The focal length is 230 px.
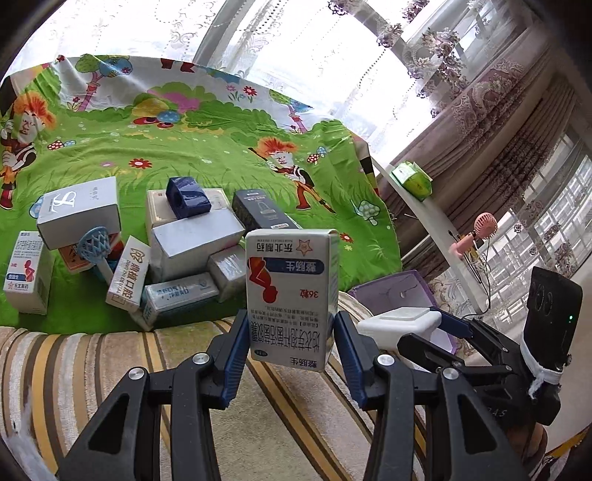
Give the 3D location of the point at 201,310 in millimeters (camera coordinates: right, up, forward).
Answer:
(-89, -53, 208)

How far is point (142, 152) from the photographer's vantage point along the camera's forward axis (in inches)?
11.98

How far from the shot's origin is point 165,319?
16.8cm

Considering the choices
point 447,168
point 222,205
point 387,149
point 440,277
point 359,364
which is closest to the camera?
point 359,364

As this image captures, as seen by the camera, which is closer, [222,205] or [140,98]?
[222,205]

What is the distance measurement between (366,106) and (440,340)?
2.777 ft

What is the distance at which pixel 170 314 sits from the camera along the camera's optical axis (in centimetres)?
17.0

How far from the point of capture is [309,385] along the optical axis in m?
0.134

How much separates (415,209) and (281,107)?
51.8cm

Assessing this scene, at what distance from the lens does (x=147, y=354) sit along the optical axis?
0.384ft

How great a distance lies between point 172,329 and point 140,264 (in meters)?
0.074

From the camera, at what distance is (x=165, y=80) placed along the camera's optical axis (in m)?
0.375

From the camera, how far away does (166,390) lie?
6.3 centimetres

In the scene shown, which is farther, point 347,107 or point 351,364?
point 347,107

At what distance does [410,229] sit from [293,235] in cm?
142.3

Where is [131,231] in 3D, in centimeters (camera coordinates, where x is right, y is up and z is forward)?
(-18.9, 2.9, 21.9)

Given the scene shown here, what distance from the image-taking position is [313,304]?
9.8 cm

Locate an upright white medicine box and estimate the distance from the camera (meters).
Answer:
[291, 296], 0.100 meters
